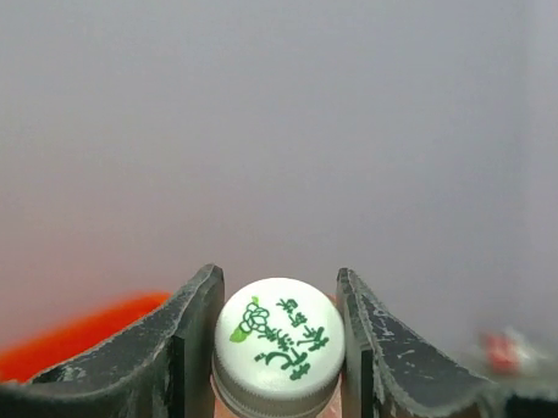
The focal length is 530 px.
depth at pixel (9, 191): 54 cm.
sensor-to-pixel (474, 16) distance: 76 cm.
estimated depth of pixel (33, 339): 57 cm.
pixel (230, 24) depth estimate: 60 cm.
shallower of pixel (537, 245) and pixel (183, 174): Pixel (183, 174).
pixel (183, 174)–pixel (9, 191) distance: 18 cm.
point-to-point distance pixel (230, 24)–pixel (537, 245): 68 cm.
sensor-to-pixel (164, 290) distance: 65 cm.
